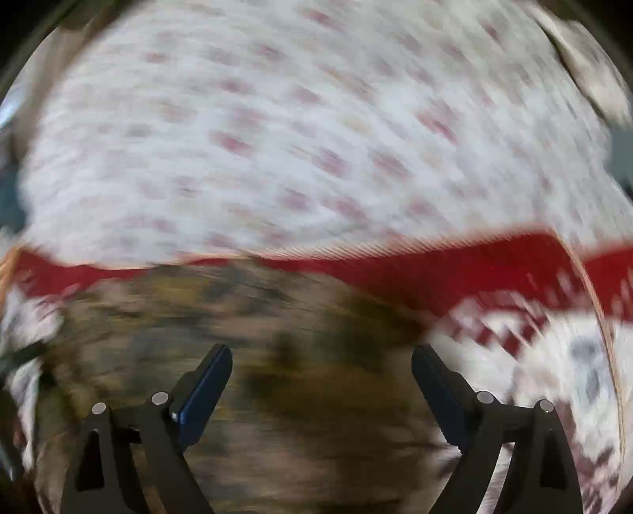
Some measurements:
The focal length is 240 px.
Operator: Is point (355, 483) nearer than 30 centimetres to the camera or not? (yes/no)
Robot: Yes
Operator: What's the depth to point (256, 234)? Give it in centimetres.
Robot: 29.6 centimetres
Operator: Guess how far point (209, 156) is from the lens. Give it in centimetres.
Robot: 26.2 centimetres
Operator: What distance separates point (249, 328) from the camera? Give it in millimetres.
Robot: 218 millimetres
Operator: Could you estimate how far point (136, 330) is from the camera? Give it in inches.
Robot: 8.1 inches
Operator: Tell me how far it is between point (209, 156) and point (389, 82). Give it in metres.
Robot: 0.256 metres
